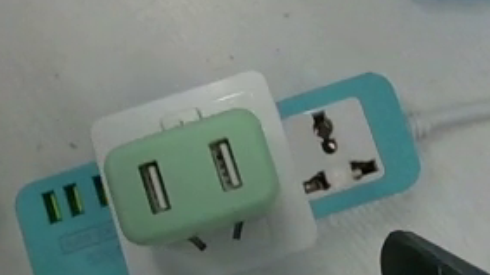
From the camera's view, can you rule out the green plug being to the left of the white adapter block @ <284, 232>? no
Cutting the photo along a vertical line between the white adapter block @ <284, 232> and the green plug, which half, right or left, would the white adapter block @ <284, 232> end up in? right
